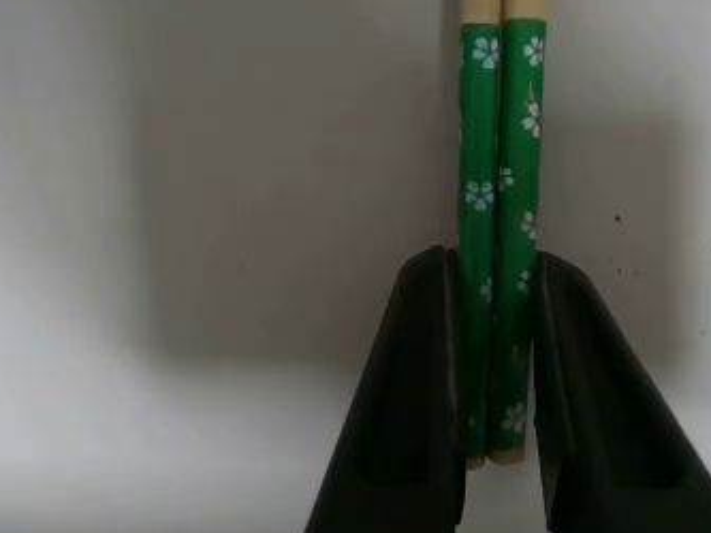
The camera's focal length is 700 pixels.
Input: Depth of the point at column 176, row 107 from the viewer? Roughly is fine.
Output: About 13 centimetres.
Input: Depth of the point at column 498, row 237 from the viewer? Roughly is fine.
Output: About 12 centimetres.
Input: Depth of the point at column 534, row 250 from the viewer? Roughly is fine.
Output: About 12 centimetres.
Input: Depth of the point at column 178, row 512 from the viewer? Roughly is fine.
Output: About 14 centimetres.
